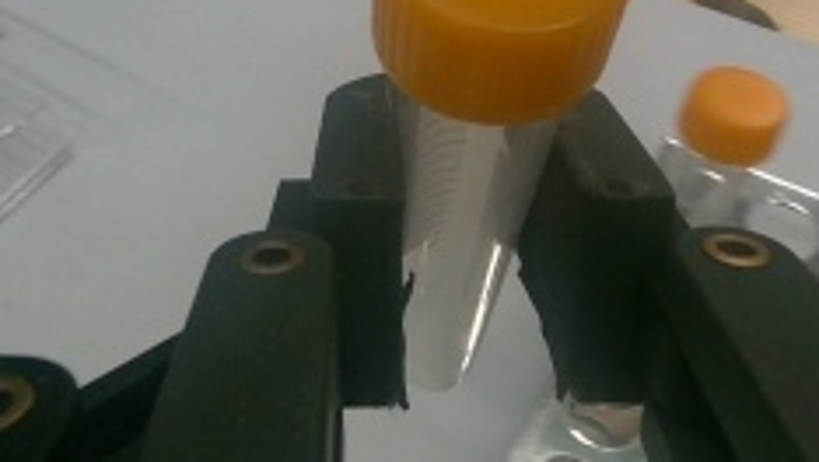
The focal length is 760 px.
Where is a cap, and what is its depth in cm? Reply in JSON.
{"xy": [733, 117], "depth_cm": 15.5}
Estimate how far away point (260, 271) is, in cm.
7.2
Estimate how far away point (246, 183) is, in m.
0.305
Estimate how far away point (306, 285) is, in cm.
6.9
